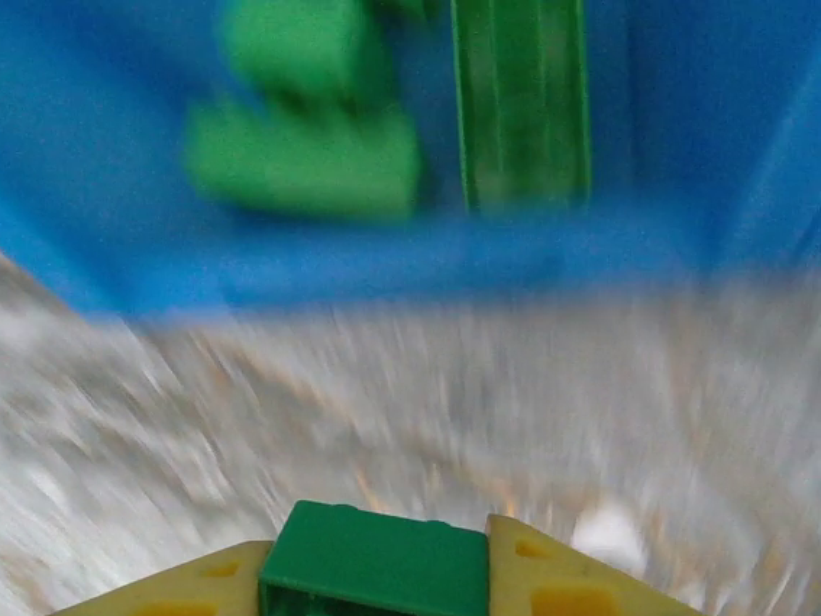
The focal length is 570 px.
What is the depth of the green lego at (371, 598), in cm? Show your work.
True size ≈ 2.9 cm
Opposite edges: (261, 598), (488, 598)
Size in pixels = 488 - 261 = 227 px
Distance from the camera = focal length * true size / size in pixels = 570 * 2.9 / 227 = 7.3 cm
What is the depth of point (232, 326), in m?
0.194
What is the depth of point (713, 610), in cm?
15.9
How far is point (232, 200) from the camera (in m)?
0.160
